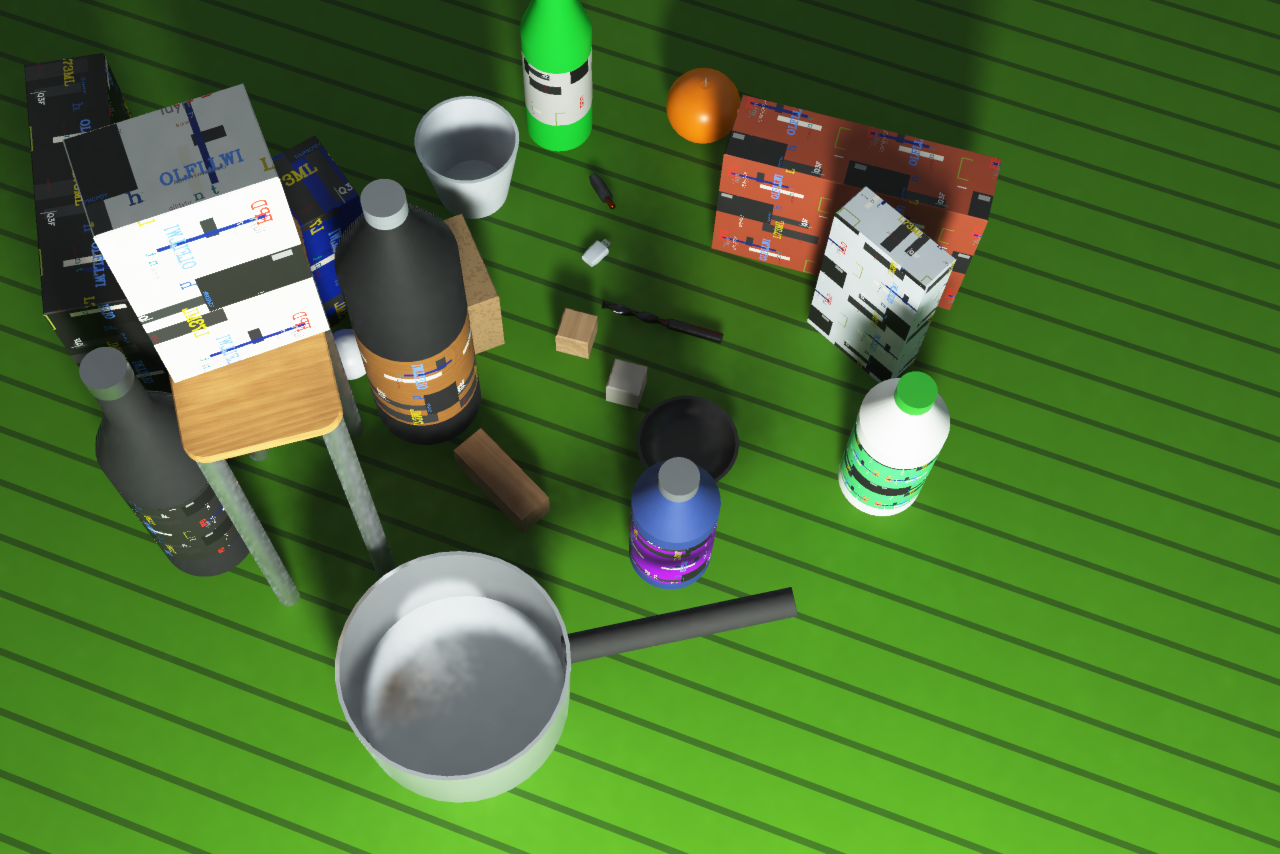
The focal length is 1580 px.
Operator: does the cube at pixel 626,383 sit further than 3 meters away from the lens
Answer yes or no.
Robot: no
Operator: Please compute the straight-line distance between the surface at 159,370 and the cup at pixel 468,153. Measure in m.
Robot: Roughly 0.4 meters.
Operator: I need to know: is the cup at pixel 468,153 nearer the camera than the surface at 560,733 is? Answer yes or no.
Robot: no
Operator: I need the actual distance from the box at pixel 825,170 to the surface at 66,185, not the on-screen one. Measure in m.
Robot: Best guess: 0.6 meters.
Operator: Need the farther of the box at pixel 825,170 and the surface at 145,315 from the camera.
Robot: Probably the box at pixel 825,170.
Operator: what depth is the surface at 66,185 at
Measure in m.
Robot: The depth is 1.1 meters.
